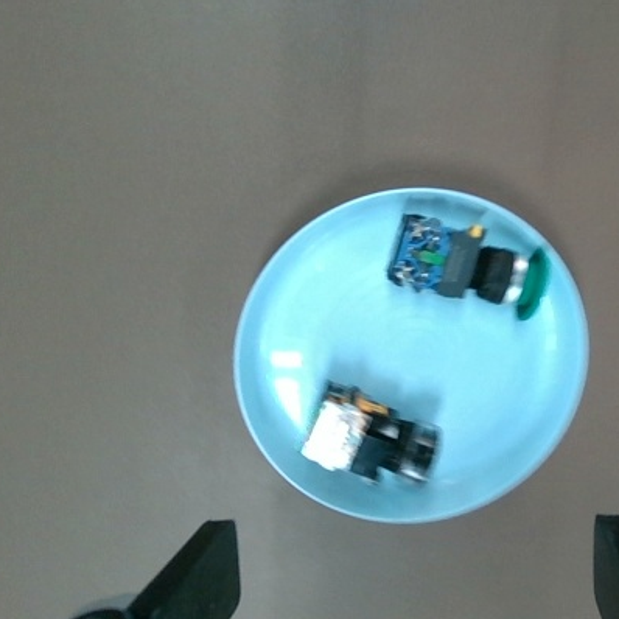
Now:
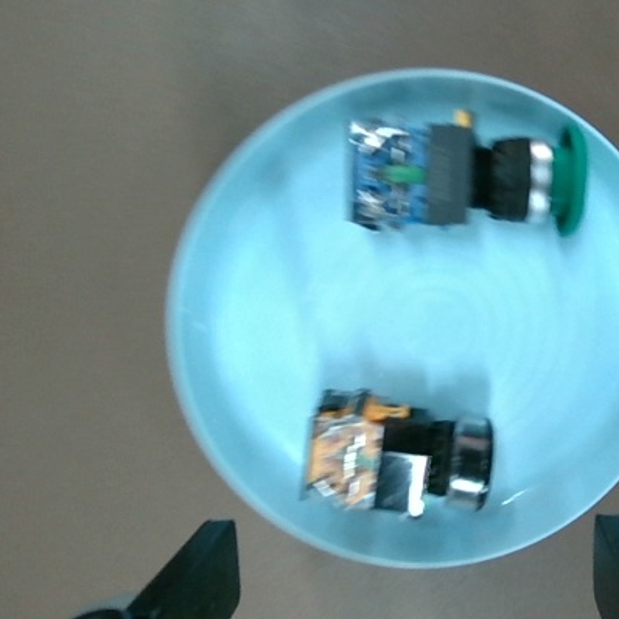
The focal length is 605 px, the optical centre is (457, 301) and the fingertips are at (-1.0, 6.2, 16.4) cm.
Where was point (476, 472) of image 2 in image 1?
[421, 461]
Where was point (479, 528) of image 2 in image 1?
[408, 498]
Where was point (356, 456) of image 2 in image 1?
[346, 433]
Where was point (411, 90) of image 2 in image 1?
[445, 201]
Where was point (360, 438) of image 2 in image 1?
[352, 422]
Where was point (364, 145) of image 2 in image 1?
[412, 234]
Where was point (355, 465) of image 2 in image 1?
[343, 439]
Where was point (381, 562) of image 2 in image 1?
[336, 508]
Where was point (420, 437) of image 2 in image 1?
[389, 429]
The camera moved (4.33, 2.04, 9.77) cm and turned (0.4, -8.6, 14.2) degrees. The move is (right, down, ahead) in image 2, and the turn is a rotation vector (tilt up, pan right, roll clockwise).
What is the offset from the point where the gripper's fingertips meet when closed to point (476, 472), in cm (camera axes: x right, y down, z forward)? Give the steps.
In image 1: (421, 461)
Lens distortion: small
Corrected for the turn = (421, 461) rotated by (-0.4, 8.6, -14.2) degrees = (552, 459)
Shift in x = 552 − 476 = 76 px
Pixels from centre = 552 − 457 = 95 px
Depth = (focal length × move right − pixels from centre × move ahead) / shift = (605 × 4.33 − 95 × 9.77) / 76 = (2619.65 − 928.15) / 76 = 1691.5 / 76 = 22.3 cm
Right of the camera = (x − centre x) × depth / focal length = (476 − 457) × 22.3 / 605 = 0.7 cm
Down from the camera = (y − centre y) × depth / focal length = (472 − 301) × 22.3 / 605 = 6.3 cm
Offset = (right, down, depth) − fingertips = (0.7, 6.3, 22.3) − (-1.0, 6.2, 16.4) = (1.7, 0.1, 5.9) cm
If I closed now, would that point be between the fingertips? no
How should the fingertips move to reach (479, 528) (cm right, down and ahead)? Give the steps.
In image 1: (408, 498)
Lens distortion: small
Corrected for the turn = (408, 498) rotated by (-0.4, 8.6, -14.2) degrees = (549, 498)
Shift in x = 549 − 479 = 70 px
Pixels from centre = 549 − 457 = 92 px
Depth = (focal length × move right − pixels from centre × move ahead) / shift = (605 × 4.33 − 92 × 9.77) / 70 = (2619.65 − 898.84) / 70 = 1720.81 / 70 = 24.6 cm
Right of the camera = (x − centre x) × depth / focal length = (479 − 457) × 24.6 / 605 = 0.9 cm
Down from the camera = (y − centre y) × depth / focal length = (528 − 301) × 24.6 / 605 = 9.2 cm
Offset = (right, down, depth) − fingertips = (0.9, 9.2, 24.6) − (-1.0, 6.2, 16.4) = (1.9, 3.0, 8.2) cm
If I closed now, would that point be between the fingertips? no
